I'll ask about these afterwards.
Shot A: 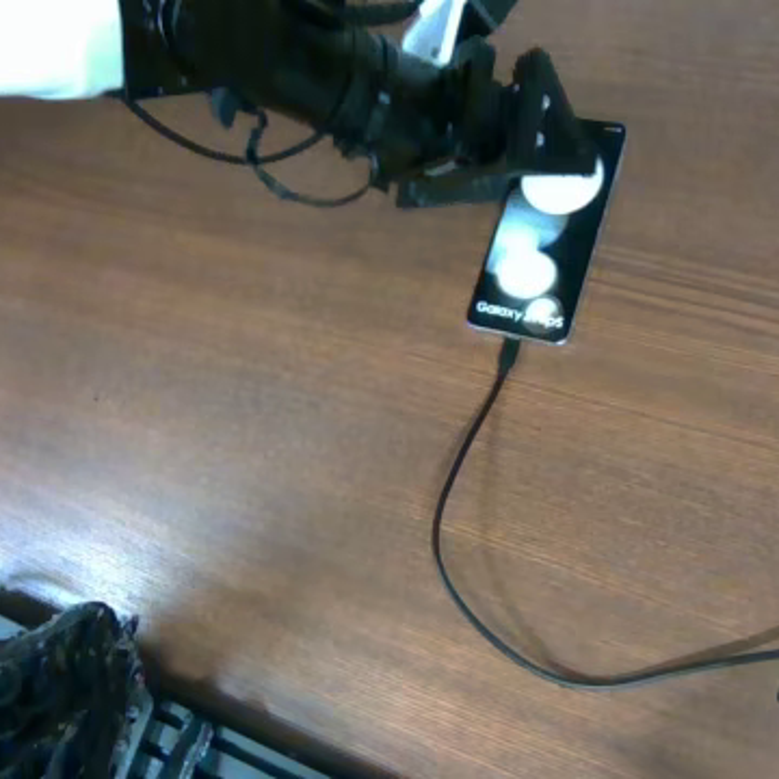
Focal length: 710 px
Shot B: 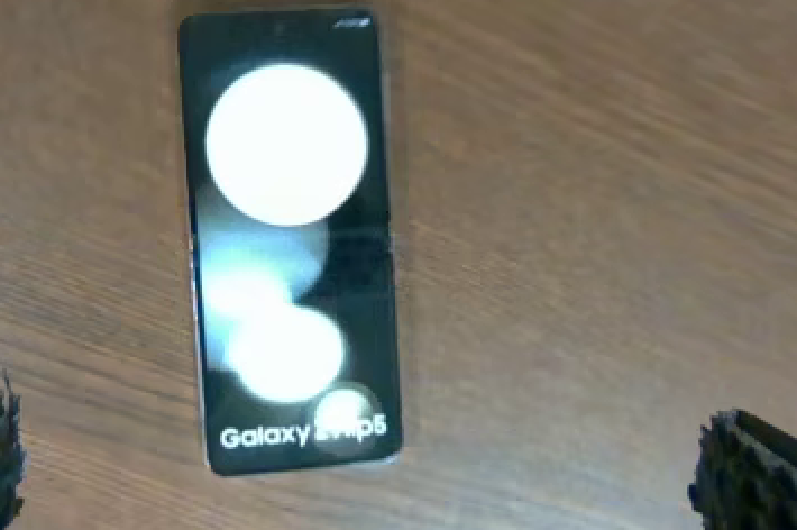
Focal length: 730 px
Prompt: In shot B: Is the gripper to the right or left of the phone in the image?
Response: Right

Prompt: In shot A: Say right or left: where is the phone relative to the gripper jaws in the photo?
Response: Right

